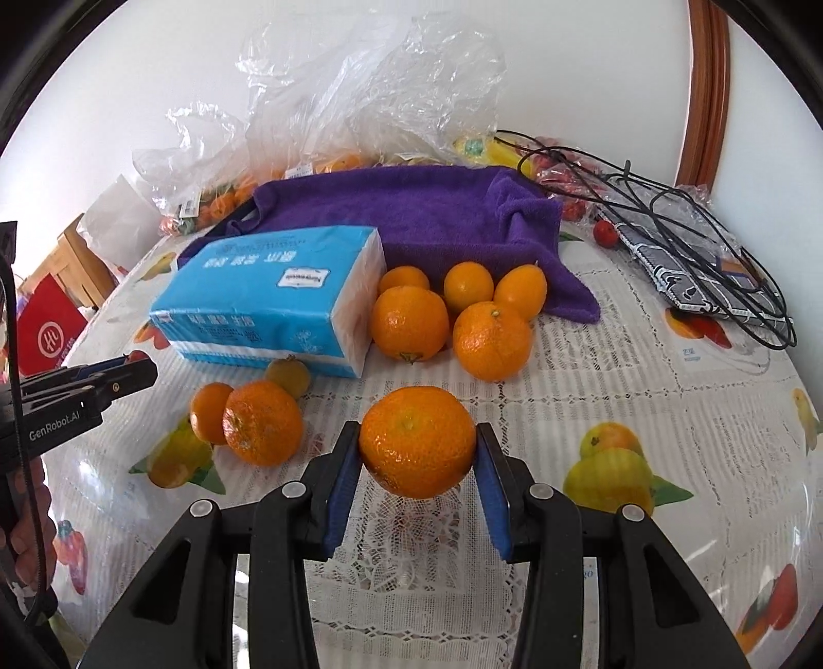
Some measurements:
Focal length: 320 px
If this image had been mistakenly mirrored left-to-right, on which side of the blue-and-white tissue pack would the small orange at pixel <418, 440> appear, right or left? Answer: left
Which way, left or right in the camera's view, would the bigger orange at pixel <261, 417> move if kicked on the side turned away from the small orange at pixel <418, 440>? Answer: right
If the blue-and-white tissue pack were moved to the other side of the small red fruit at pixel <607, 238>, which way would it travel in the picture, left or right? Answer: right
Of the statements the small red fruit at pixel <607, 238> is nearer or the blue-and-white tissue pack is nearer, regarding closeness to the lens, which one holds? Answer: the blue-and-white tissue pack is nearer
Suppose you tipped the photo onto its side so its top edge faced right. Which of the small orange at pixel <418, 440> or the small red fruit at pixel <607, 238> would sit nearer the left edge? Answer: the small orange
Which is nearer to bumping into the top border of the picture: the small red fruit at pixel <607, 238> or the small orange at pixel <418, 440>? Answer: the small red fruit
